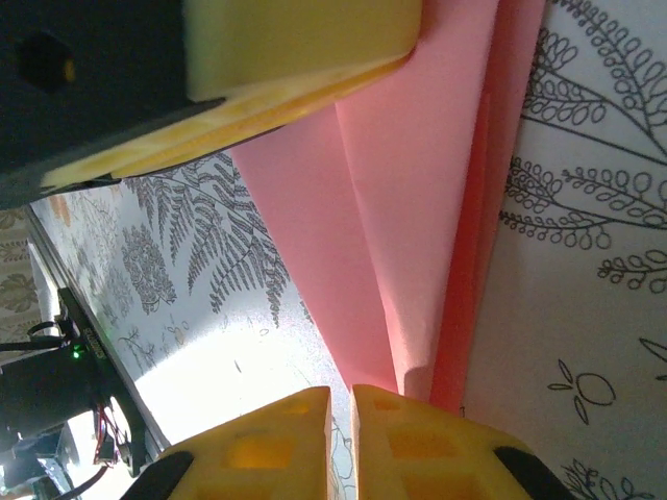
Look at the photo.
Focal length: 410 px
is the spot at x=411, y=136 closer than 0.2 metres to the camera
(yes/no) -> yes
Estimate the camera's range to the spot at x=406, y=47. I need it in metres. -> The spot at x=406, y=47 appears at a camera distance of 0.065 metres.
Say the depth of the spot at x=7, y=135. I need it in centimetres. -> Along the camera's viewing axis, the spot at x=7, y=135 is 4.5 centimetres out.
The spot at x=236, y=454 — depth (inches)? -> Along the camera's viewing axis, the spot at x=236, y=454 is 2.7 inches out.
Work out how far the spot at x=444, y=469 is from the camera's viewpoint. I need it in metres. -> In this image, the depth of the spot at x=444, y=469 is roughly 0.058 metres.
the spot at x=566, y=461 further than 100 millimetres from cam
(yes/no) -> no
